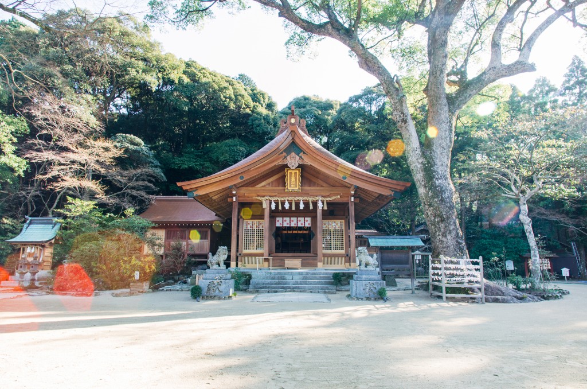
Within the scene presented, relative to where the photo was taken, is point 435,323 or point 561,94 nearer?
point 435,323

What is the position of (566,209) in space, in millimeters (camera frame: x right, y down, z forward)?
(14673, 785, 17312)

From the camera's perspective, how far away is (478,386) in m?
2.74

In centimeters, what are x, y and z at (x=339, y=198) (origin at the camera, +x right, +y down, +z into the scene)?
(172, 16, 1202)

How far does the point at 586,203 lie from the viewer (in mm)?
17406

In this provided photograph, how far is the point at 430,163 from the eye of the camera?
9.58 meters

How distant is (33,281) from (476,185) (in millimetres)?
17664

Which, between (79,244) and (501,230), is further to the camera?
(501,230)

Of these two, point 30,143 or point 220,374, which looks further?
point 30,143

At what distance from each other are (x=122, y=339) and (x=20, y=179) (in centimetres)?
1808

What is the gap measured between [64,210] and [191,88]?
13.0m

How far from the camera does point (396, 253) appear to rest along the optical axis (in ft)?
34.8

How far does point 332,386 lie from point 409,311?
4430mm

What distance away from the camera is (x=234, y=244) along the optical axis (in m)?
11.5

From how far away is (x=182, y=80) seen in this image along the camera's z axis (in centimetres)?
2291

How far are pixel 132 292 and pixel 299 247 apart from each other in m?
7.25

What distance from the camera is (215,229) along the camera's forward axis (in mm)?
17141

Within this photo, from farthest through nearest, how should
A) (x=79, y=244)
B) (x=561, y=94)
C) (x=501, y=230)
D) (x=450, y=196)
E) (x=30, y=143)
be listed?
(x=561, y=94) > (x=501, y=230) > (x=30, y=143) > (x=79, y=244) > (x=450, y=196)

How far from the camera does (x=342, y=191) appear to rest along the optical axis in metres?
11.9

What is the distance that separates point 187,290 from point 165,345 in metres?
7.09

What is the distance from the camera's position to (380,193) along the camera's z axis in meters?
11.1

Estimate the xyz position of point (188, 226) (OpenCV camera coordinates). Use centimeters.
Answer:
(-555, 171, 1700)

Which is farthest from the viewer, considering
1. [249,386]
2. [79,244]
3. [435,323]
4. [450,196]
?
[79,244]
